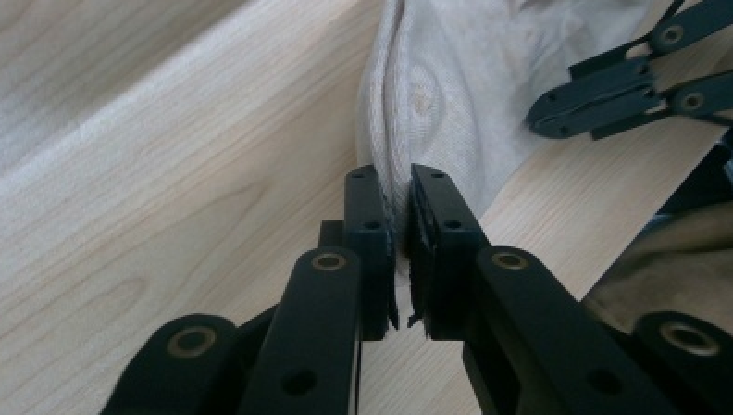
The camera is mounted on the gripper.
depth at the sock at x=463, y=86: 14 centimetres
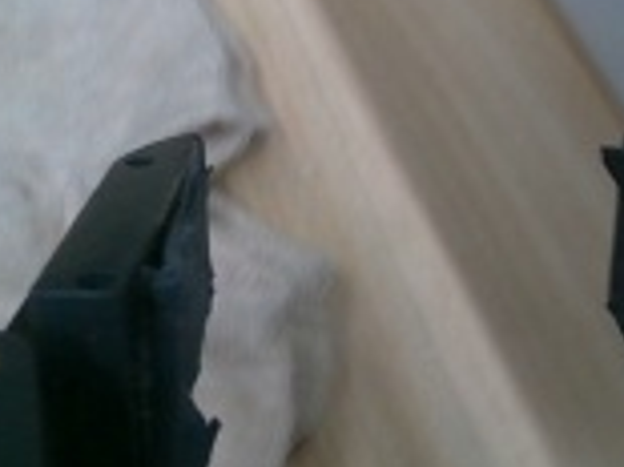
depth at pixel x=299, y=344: 17 centimetres
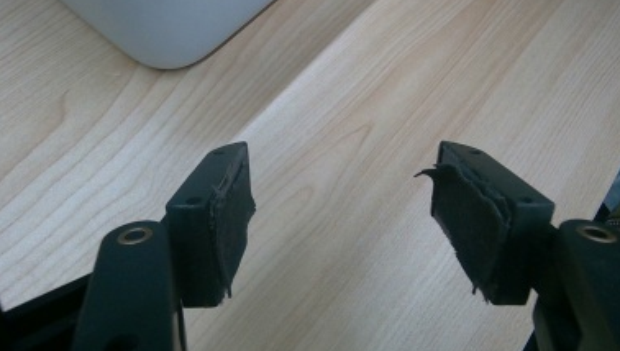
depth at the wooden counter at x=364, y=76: 21 centimetres
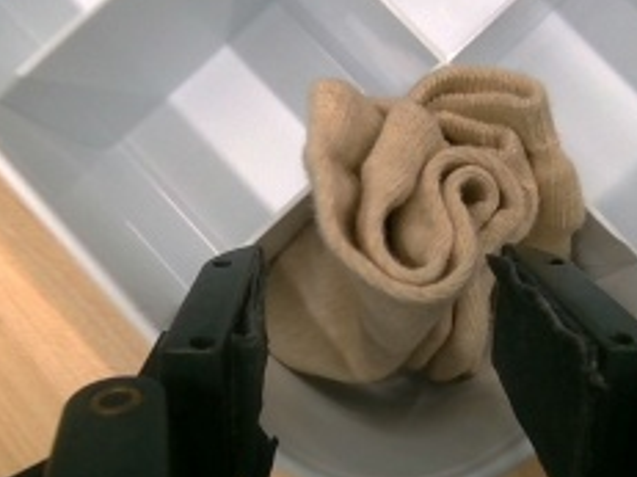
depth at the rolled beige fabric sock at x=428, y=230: 11 centimetres
